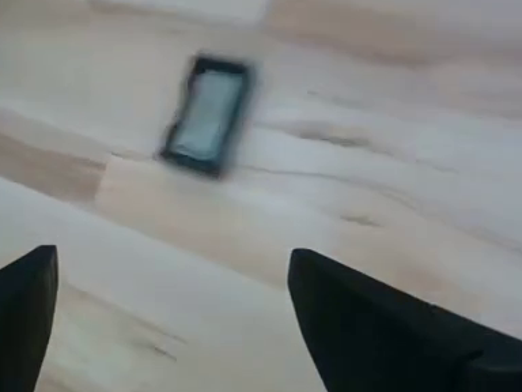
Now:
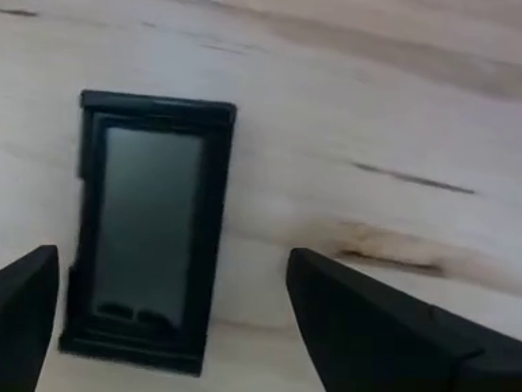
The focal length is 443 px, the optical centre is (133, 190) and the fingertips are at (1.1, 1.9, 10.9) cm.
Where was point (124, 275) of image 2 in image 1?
[194, 131]
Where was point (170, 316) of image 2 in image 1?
[205, 151]
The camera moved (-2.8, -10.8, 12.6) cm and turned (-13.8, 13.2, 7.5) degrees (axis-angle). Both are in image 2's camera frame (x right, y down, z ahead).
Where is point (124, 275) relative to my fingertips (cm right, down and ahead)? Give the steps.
In image 1: (194, 131)
Lens distortion: small
Without the rotation = (194, 131) rotated by (13.8, -13.2, -7.5) degrees = (76, 16)
Disparity in y = 16 - 275 = -259 px
Pixels from centre = 16 - 190 = -174 px
Depth = (focal length * move down - pixels from centre * move ahead) / disparity = (443 * (-10.8) - (-174) * 12.6) / (-259) = (-4784.4 - (-2192.4)) / (-259) = -2592 / (-259) = 10.0 cm
Right of the camera = (x - centre x) * depth / focal length = (124 - 133) * 10.0 / 443 = -0.2 cm
Down from the camera = (y - centre y) * depth / focal length = (275 - 190) * 10.0 / 443 = 1.9 cm
From the fingertips = (right, down, depth) - fingertips = (-0.2, 1.9, 10.0) - (1.1, 1.9, 10.9) = (-1.3, 0.0, -0.9) cm
Between the fingers? yes
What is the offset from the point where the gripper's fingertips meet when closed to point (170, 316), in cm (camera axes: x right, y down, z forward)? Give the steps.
In image 1: (205, 151)
Lens distortion: small
Without the rotation = (205, 151) rotated by (13.8, -13.2, -7.5) degrees = (90, 37)
Disparity in y = 37 - 316 = -279 px
Pixels from centre = 37 - 190 = -153 px
Depth = (focal length * move down - pixels from centre * move ahead) / disparity = (443 * (-10.8) - (-153) * 12.6) / (-279) = (-4784.4 - (-1927.8)) / (-279) = -2856.6 / (-279) = 10.2 cm
Right of the camera = (x - centre x) * depth / focal length = (170 - 133) * 10.2 / 443 = 0.9 cm
Down from the camera = (y - centre y) * depth / focal length = (316 - 190) * 10.2 / 443 = 2.9 cm
From the fingertips = (right, down, depth) - fingertips = (0.9, 2.9, 10.2) - (1.1, 1.9, 10.9) = (-0.2, 1.0, -0.7) cm
Between the fingers? yes
